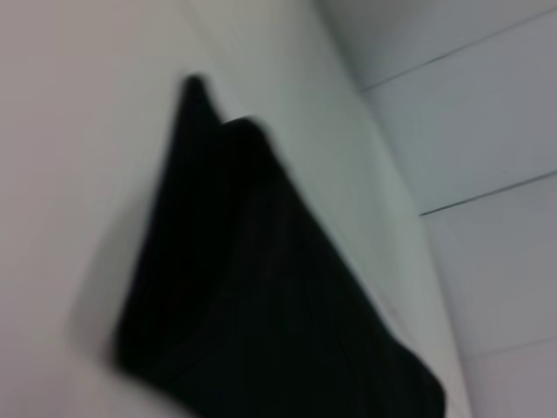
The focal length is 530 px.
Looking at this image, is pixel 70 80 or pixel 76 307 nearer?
pixel 76 307

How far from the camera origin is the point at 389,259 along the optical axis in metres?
0.746

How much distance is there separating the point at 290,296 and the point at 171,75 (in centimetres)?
16.7

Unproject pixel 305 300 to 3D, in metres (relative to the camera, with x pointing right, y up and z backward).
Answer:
(0.025, -0.066, -0.395)

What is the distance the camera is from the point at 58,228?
0.198 m

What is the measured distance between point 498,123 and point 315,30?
0.521m

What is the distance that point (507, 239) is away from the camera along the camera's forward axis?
114.8 cm

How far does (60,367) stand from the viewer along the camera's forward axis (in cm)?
17.9

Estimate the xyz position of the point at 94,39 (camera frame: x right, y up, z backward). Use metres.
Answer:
(-0.088, 0.085, -0.263)

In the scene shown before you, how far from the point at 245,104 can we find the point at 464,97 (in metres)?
0.794

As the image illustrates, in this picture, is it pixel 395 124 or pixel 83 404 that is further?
pixel 395 124

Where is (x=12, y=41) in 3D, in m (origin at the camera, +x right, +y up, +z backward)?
(-0.102, 0.067, -0.210)

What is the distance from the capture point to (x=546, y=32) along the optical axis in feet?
3.242

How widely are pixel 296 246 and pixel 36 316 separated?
257mm

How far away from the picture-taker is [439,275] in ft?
3.844

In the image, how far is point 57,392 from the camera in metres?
0.175

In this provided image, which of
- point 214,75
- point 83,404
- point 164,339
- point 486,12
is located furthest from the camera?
point 486,12

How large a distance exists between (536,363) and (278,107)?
78.5 centimetres

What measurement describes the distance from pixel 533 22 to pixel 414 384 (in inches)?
29.08

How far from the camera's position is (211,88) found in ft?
1.213

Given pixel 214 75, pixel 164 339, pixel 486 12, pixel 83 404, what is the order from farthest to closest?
1. pixel 486 12
2. pixel 214 75
3. pixel 164 339
4. pixel 83 404

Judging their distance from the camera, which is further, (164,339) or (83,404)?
(164,339)

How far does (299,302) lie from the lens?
382mm
